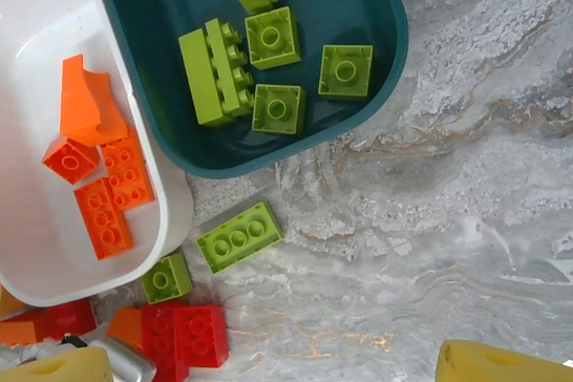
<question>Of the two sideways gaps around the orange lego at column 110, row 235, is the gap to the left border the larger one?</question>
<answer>No</answer>
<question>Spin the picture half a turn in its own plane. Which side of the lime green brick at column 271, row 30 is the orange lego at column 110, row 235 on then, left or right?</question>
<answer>Right</answer>
